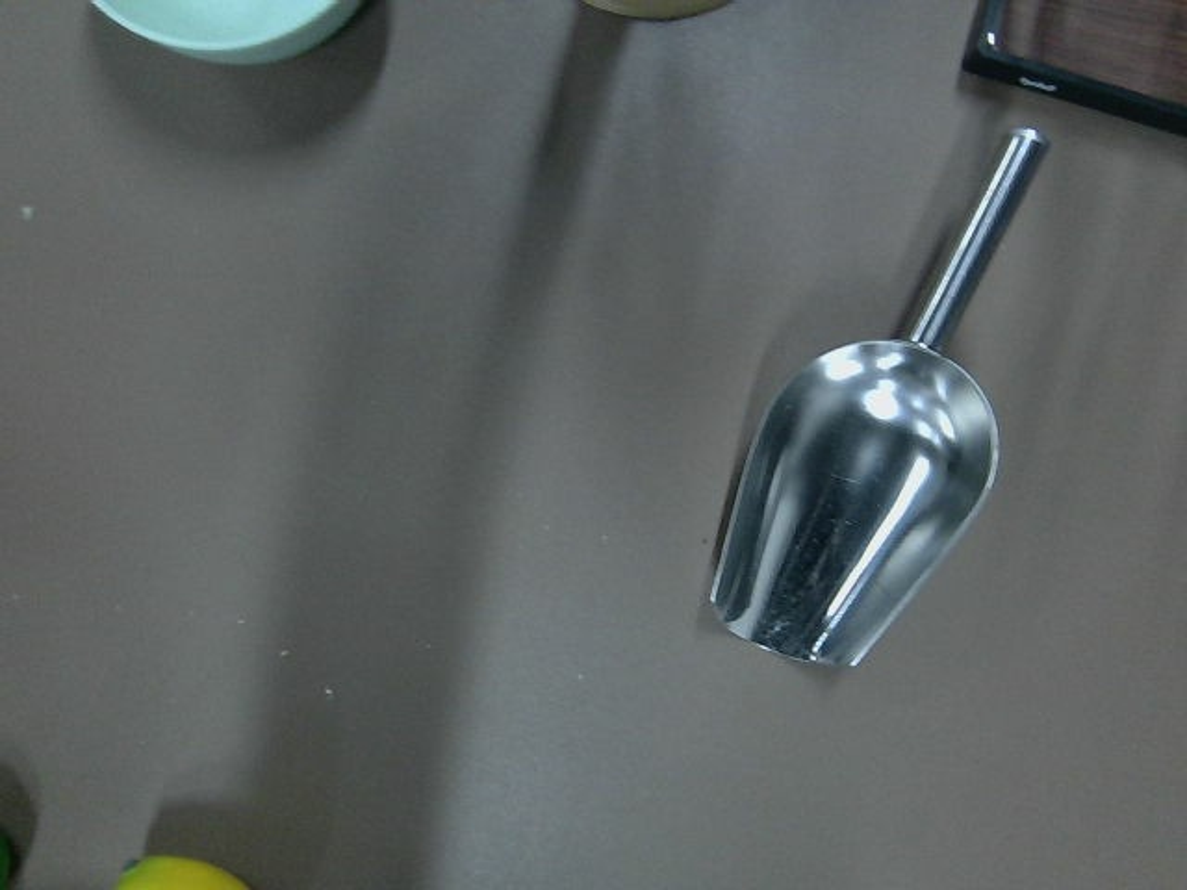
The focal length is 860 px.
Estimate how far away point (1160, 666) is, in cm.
39.6
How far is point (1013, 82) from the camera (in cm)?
38.9
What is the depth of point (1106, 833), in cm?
39.6
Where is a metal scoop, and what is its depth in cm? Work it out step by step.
Position in the image: (872, 462)
Endpoints: (840, 346), (995, 467)
Size in the image = √((995 − 840)² + (467 − 346)²) = 197 px
Real size ≈ 8.1 cm
Depth = focal length × real size / size in the image = 860 × 8.1 / 197 = 35.4 cm
